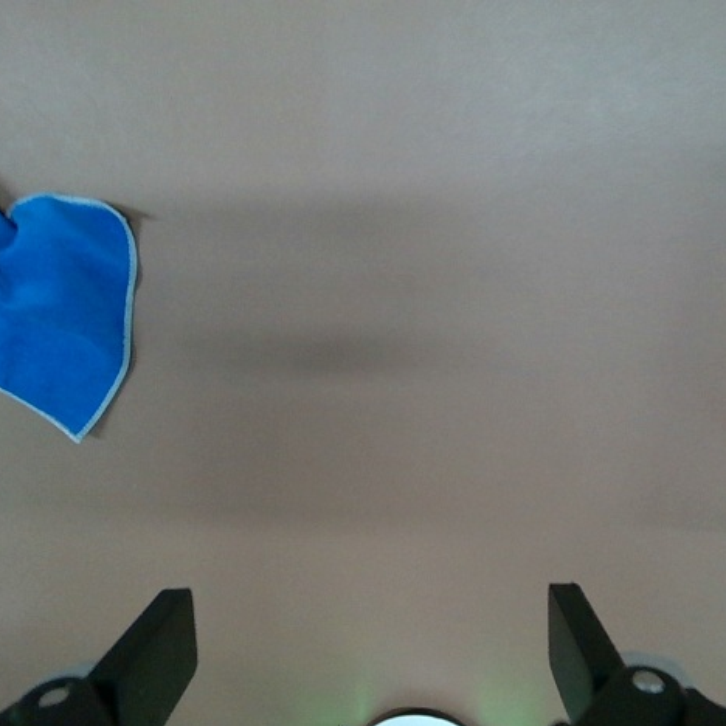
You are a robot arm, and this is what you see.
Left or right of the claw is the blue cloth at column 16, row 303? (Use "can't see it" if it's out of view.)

Left

